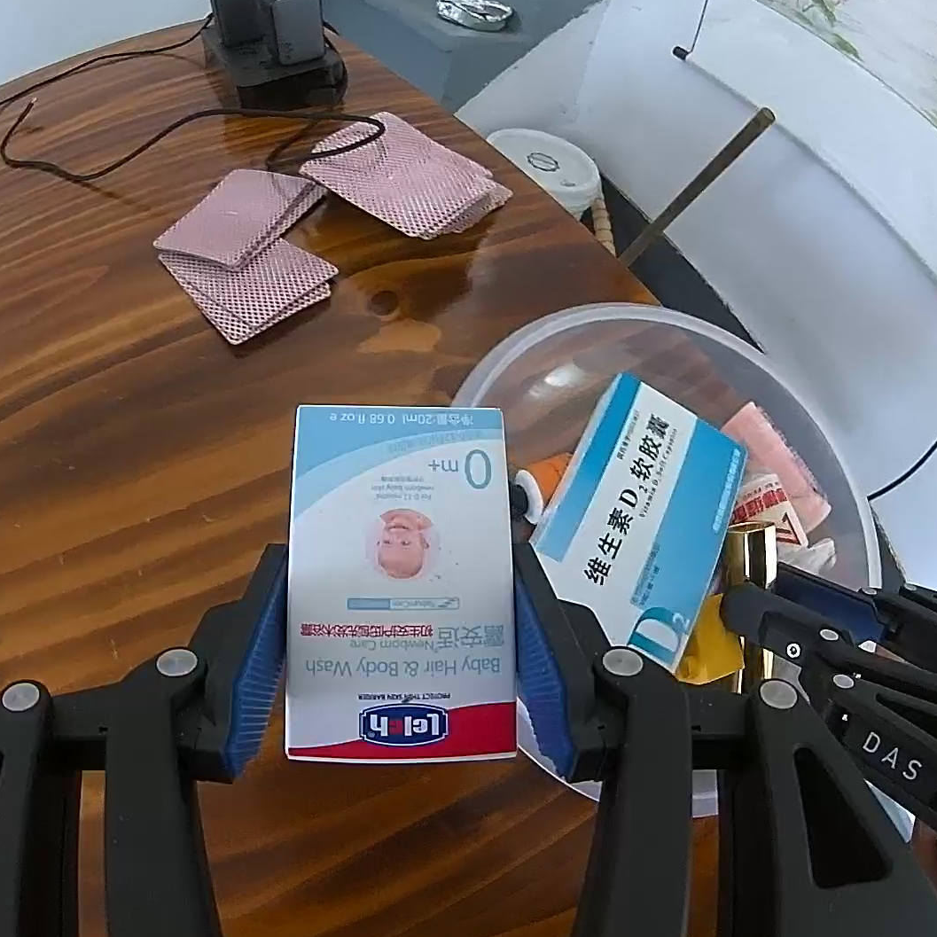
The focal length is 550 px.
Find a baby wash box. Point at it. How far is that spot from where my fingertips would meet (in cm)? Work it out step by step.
Where the fingertips would meet: at (391, 561), depth: about 13.1 cm
Baby wash box: at (400, 536), depth: about 10.5 cm
Forward = object depth - fingertip depth = 10.5 - 13.1 = -2.6 cm
Right of the fingertips: about 0.2 cm
Down from the fingertips: about -1.2 cm
Straight-line distance = sqrt(forward^2 + right^2 + down^2) = sqrt((-2.6)^2 + 0.2^2 + (-1.2)^2) = 2.9 cm
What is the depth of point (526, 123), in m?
1.250
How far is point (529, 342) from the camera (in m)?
0.225
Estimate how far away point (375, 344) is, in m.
0.262
